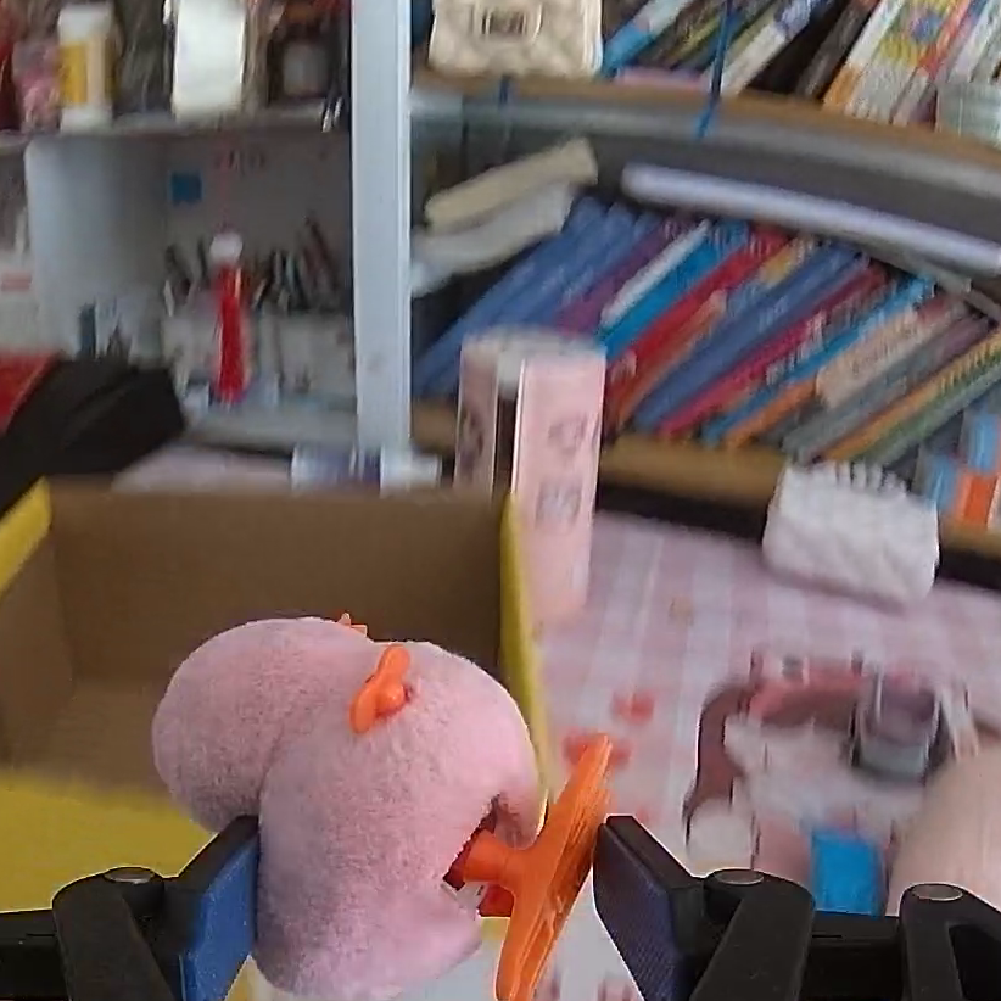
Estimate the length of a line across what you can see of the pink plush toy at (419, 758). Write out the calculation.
Real span ≈ 4.2 cm
Opposite edges: (261, 842), (518, 707)
Span in pixels = √((518 - 261)² + (842 - 707)²) = 290 px
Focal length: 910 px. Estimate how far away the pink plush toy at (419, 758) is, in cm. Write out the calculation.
Distance = focal length · real span / span in pixels = 910 · 4.2 / 290 = 13.2 cm
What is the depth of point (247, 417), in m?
0.838
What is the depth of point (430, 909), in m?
0.121
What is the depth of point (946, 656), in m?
0.515
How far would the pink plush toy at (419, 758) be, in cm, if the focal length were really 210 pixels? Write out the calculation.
Distance = focal length · real span / span in pixels = 210 · 4.2 / 290 = 3.0 cm
